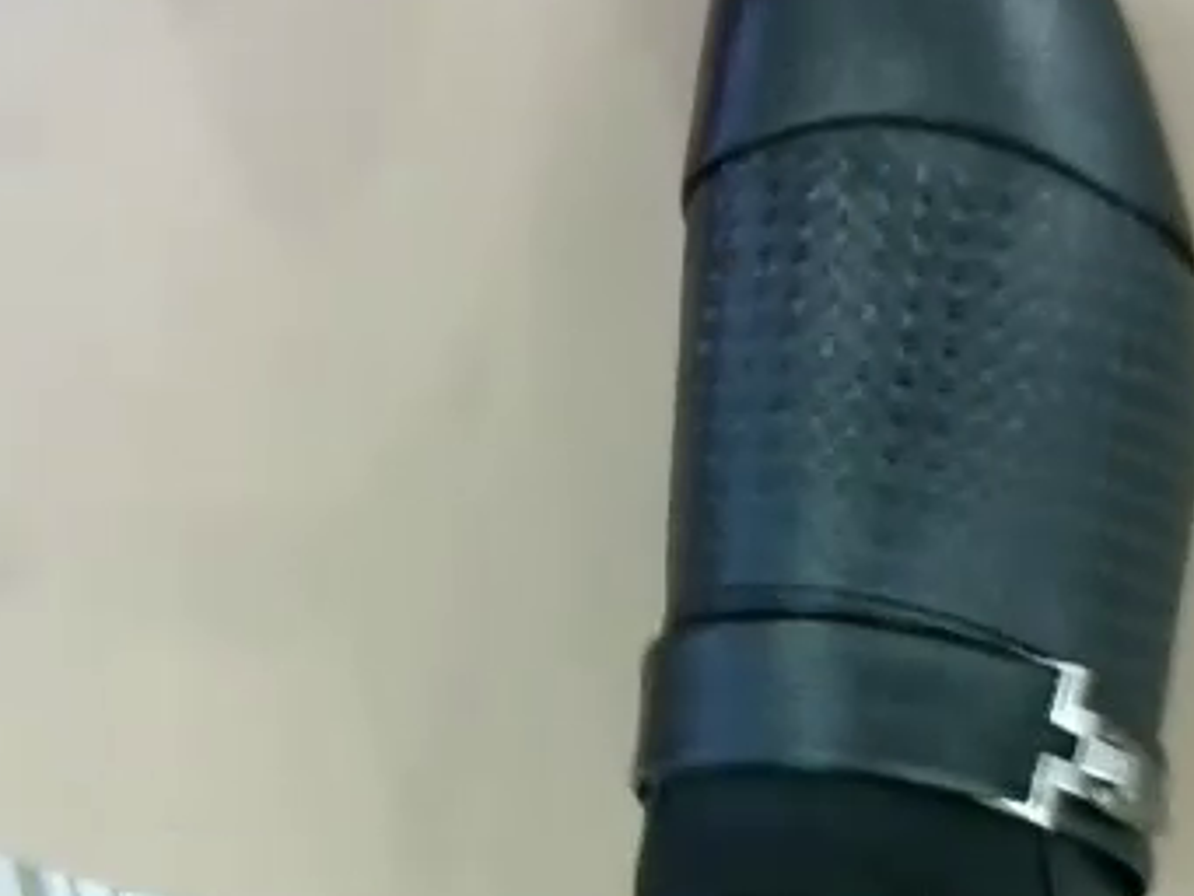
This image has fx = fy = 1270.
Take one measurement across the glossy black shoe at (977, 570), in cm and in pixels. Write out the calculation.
Actual span ≈ 8.2 cm
Edges: (670, 546), (1183, 587)
Span in the image = √((1183 − 670)² + (587 − 546)²) = 515 px
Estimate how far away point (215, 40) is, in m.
0.246
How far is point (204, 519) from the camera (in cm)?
29.3
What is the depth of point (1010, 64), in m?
0.174
